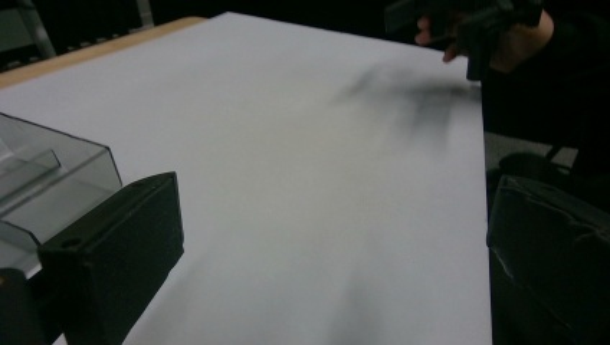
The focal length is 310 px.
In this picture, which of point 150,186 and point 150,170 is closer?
point 150,186

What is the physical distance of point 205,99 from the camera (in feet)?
1.175

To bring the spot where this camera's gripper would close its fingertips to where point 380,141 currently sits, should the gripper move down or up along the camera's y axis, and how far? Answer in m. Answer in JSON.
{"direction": "up", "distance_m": 0.039}

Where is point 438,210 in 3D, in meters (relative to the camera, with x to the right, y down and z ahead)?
(0.105, 0.030, 0.245)

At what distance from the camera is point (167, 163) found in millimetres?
267

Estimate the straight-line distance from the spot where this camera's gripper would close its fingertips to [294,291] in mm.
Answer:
96

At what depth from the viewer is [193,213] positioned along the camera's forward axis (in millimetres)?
225

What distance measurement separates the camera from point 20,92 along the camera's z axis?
0.340 metres

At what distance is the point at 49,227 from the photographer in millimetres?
183

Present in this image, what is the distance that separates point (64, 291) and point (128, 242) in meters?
0.013

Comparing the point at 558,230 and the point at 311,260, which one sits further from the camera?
the point at 311,260

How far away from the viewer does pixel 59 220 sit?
0.188 m

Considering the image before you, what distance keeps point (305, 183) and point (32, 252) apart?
181mm

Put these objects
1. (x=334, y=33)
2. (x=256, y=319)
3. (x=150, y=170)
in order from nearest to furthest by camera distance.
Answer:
(x=256, y=319) < (x=150, y=170) < (x=334, y=33)

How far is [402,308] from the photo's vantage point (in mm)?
181

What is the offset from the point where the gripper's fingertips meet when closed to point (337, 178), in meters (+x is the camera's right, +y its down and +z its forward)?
(0.018, -0.002, 0.153)

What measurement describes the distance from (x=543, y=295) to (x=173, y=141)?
0.290 metres

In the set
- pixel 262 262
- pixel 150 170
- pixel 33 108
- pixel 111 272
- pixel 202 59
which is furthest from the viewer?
pixel 202 59

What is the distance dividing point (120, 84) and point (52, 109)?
0.257 feet

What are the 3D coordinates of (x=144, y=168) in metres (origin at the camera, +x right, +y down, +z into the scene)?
(-0.134, -0.003, 0.259)

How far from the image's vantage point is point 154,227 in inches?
2.90

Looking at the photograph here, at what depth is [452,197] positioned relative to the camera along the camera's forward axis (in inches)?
10.17

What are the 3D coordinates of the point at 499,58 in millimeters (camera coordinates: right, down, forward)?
(253, -149, 402)

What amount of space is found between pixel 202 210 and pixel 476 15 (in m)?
0.285

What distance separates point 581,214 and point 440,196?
0.205 meters

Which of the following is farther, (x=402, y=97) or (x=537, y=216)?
(x=402, y=97)

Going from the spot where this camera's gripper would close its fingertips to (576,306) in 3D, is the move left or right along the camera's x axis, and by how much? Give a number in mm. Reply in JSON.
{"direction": "right", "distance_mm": 43}
